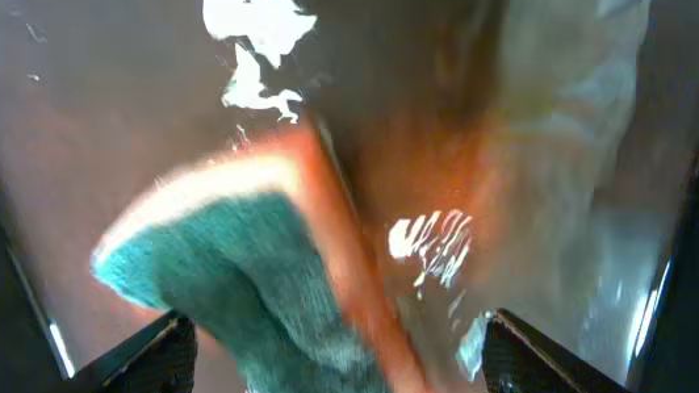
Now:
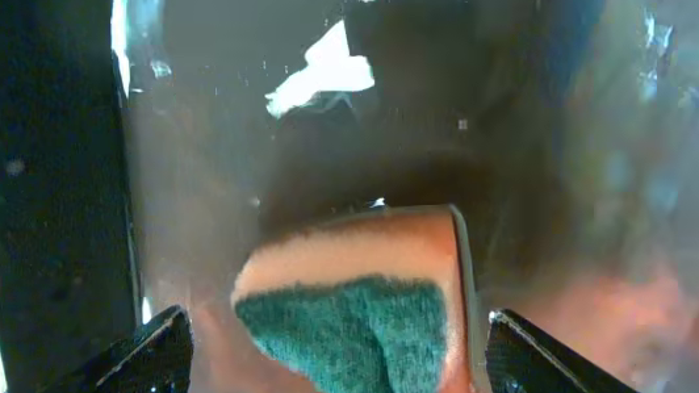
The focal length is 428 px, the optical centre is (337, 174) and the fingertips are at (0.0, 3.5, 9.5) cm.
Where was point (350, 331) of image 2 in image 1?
[206, 264]
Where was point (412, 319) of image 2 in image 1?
[262, 234]
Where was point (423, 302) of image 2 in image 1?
[270, 212]
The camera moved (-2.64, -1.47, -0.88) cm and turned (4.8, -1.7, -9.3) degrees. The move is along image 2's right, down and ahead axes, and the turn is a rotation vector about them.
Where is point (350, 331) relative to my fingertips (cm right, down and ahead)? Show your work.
In image 1: (206, 264)
Lens distortion: small
Without the rotation = (206, 264) rotated by (-4.8, 1.7, 9.3) degrees = (202, 279)
Shift in x = 202 - 350 = -148 px
Pixels from centre = 202 - 337 = -135 px
Depth = (focal length * move right - pixels from centre * move ahead) / shift = (428 * (-2.64) - (-135) * (-0.88)) / (-148) = (-1129.92 - 118.8) / (-148) = -1248.72 / (-148) = 8.4 cm
Right of the camera = (x - centre x) * depth / focal length = (350 - 337) * 8.4 / 428 = 0.3 cm
Down from the camera = (y - centre y) * depth / focal length = (331 - 174) * 8.4 / 428 = 3.1 cm
From the fingertips = (right, down, depth) - fingertips = (0.3, 3.1, 8.4) - (0.0, 3.5, 9.5) = (0.3, -0.4, -1.1) cm
Between the fingers? yes
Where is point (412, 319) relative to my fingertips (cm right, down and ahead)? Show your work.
In image 1: (262, 234)
Lens distortion: small
Without the rotation = (262, 234) rotated by (-4.8, 1.7, 9.3) degrees = (262, 258)
Shift in x = 262 - 412 = -150 px
Pixels from centre = 262 - 337 = -75 px
Depth = (focal length * move right - pixels from centre * move ahead) / shift = (428 * (-2.64) - (-75) * (-0.88)) / (-150) = (-1129.92 - 66) / (-150) = -1195.92 / (-150) = 8.0 cm
Right of the camera = (x - centre x) * depth / focal length = (412 - 337) * 8.0 / 428 = 1.4 cm
Down from the camera = (y - centre y) * depth / focal length = (319 - 174) * 8.0 / 428 = 2.7 cm
From the fingertips = (right, down, depth) - fingertips = (1.4, 2.7, 8.0) - (0.0, 3.5, 9.5) = (1.4, -0.8, -1.5) cm
Between the fingers? maybe
